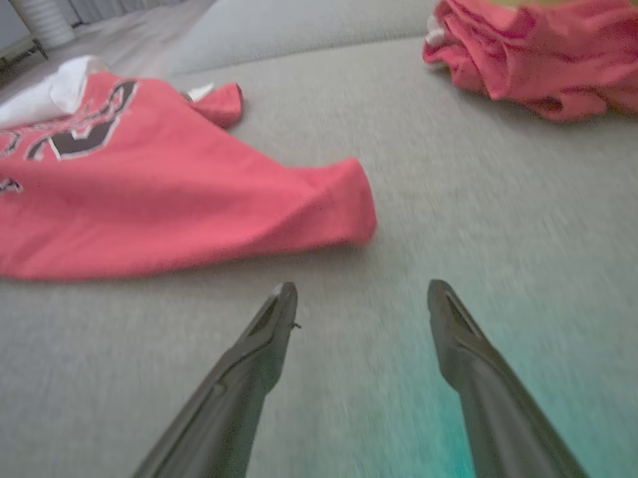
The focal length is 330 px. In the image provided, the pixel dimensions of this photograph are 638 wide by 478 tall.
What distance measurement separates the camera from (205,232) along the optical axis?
149mm

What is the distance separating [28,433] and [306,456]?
0.11 m

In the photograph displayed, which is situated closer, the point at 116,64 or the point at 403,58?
the point at 403,58

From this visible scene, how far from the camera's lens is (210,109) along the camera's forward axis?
0.24 m

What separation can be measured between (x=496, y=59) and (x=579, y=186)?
91mm

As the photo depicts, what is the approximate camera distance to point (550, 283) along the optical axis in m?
0.12

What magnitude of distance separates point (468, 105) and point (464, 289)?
0.14 metres

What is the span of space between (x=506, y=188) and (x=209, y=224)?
141 mm

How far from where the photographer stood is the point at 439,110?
0.21m

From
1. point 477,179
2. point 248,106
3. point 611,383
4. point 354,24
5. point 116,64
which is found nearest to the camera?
point 611,383

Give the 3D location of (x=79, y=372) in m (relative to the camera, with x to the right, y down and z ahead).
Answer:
(-0.096, 0.054, 0.136)

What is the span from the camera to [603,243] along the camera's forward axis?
0.407 ft

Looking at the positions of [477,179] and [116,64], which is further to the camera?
[116,64]

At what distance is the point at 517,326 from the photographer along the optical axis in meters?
0.11

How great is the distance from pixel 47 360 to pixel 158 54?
90.79 inches

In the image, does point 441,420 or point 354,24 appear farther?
point 354,24

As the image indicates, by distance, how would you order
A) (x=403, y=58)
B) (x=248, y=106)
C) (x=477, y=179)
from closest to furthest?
(x=477, y=179)
(x=248, y=106)
(x=403, y=58)

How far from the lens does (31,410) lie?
0.426 ft

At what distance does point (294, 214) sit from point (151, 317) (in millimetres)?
78

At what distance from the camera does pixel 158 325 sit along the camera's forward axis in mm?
141

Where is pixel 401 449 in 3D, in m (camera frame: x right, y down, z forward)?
(0.026, 0.066, 0.095)

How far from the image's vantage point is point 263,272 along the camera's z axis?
14.8cm

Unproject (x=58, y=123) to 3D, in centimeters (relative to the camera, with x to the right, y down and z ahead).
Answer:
(-22.2, -9.8, 30.5)
